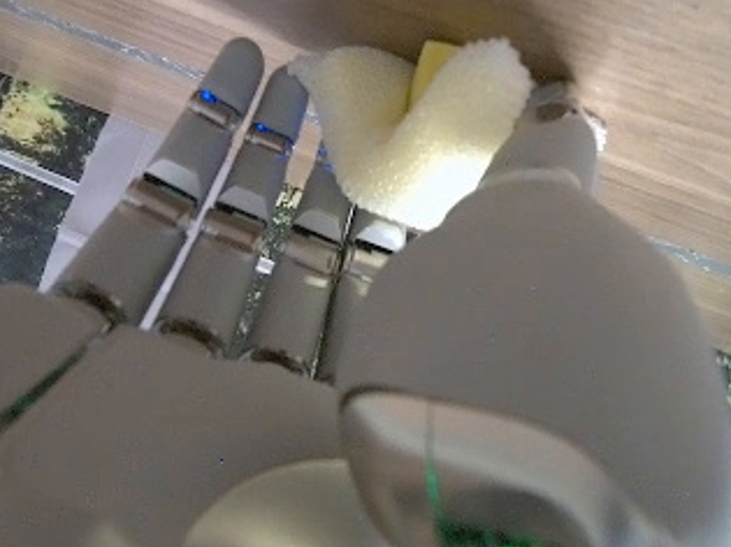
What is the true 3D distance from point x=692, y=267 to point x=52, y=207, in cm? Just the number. 53.8
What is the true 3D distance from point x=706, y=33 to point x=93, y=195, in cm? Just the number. 53.0
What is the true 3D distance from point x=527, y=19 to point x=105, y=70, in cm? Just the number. 30.3
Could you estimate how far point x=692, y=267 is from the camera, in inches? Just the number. 10.4
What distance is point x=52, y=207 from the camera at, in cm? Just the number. 50.3
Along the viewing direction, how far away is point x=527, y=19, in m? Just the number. 0.114
